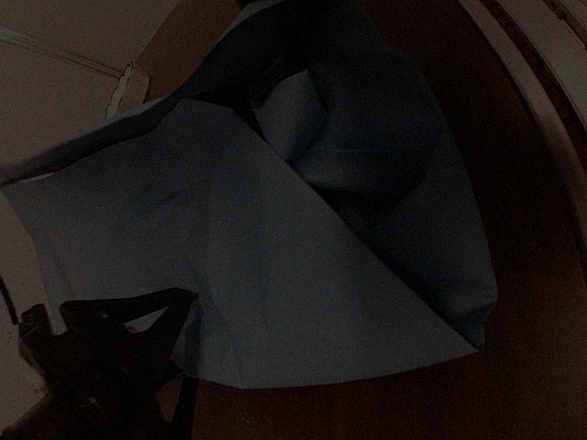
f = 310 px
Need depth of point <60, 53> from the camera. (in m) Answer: ~0.612 meters
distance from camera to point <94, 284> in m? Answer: ~0.243 meters
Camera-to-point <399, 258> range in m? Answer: ~0.120 meters
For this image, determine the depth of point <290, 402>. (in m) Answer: ~0.154 meters
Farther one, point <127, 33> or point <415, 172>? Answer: Point <127, 33>
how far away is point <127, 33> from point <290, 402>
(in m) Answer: ~0.893 meters
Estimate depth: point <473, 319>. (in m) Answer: ~0.102 meters
